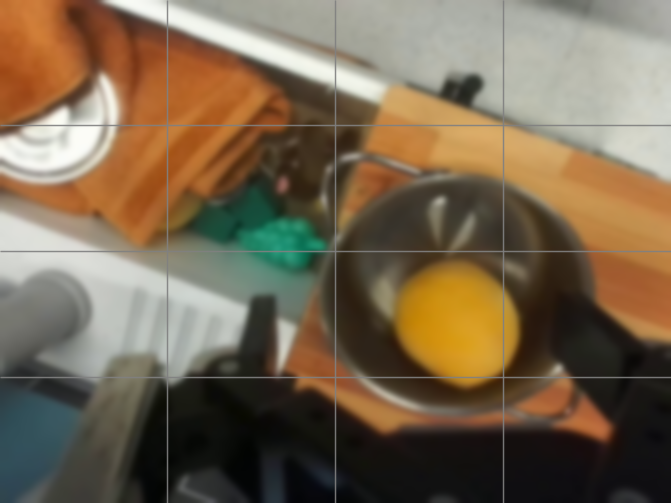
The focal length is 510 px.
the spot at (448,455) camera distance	0.085m
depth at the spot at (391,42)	0.843m
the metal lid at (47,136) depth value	0.375m
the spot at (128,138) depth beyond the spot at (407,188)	0.106m
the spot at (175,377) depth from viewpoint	0.406m
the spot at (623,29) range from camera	0.789m
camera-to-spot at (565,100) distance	0.835m
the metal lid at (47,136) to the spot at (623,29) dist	0.814m
